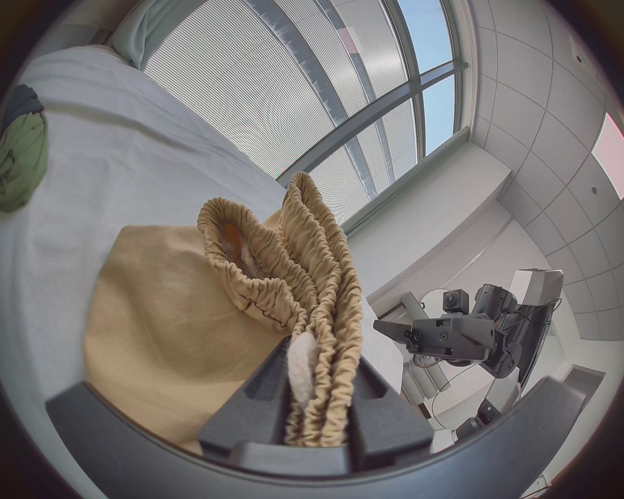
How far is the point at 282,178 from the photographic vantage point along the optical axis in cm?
135.2

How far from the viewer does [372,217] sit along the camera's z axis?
200.8 cm

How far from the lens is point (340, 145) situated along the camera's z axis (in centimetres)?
123.3

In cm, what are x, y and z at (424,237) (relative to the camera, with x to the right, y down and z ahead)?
(131.0, -14.0, 173.0)

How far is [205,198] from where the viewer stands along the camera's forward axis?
12.36 inches

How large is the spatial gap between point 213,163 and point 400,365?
1.190 metres

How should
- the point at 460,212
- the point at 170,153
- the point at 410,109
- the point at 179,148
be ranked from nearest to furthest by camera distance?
the point at 170,153, the point at 179,148, the point at 410,109, the point at 460,212

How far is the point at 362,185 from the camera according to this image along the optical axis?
5.777 feet

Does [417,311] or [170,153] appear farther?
[417,311]

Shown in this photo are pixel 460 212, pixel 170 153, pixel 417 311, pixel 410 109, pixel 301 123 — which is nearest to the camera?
pixel 170 153

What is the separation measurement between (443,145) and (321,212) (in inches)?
107.22

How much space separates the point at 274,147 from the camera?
1.141m

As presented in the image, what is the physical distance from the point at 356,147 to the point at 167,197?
1551 millimetres

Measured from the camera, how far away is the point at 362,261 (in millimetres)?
1994

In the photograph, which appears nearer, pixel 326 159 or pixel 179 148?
pixel 179 148

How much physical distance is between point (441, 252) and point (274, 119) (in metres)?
2.632

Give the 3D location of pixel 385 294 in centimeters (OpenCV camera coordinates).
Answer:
(109.4, 65.6, 231.9)

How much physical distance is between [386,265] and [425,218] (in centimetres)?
74.7

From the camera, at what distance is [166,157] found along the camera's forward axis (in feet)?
0.857

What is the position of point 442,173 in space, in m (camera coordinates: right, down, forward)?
(1.692, -0.980, 1.725)

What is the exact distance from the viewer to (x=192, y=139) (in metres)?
0.418

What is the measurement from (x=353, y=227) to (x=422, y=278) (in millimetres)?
1326
